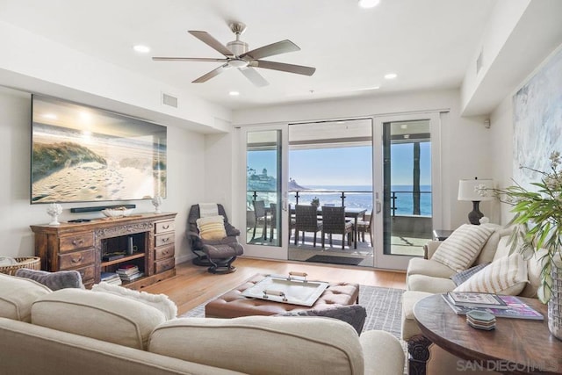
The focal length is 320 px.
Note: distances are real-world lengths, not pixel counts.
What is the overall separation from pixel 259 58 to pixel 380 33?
3.83 ft

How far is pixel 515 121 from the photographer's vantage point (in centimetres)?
303

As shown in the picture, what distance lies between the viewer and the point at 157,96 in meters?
4.11

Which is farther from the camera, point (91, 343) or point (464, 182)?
point (464, 182)

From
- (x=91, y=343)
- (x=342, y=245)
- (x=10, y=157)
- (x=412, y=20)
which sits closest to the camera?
(x=91, y=343)

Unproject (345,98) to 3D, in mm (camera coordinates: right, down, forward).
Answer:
(1006, -1383, 4945)

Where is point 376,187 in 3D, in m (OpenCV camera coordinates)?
(1.45, 0.00, 4.83)

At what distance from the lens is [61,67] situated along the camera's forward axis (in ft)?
9.90

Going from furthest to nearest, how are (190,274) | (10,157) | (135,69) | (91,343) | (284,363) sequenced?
(190,274) → (135,69) → (10,157) → (91,343) → (284,363)

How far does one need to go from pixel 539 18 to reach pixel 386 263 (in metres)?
3.68

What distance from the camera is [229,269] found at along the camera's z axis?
15.5 ft

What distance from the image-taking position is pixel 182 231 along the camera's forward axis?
17.5 ft

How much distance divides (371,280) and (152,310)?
12.3ft

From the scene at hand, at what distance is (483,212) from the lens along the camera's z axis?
14.0 feet

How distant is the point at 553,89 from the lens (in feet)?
7.28

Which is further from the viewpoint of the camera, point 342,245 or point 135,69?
point 342,245

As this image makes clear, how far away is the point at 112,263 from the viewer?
3742 millimetres

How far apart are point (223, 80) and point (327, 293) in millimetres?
2957

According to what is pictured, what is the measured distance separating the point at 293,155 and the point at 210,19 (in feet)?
24.3

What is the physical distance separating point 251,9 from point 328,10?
602 millimetres

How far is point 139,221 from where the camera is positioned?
156 inches

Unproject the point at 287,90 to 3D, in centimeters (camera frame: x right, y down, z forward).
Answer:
(9, -139, 455)

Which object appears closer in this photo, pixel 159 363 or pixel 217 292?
pixel 159 363
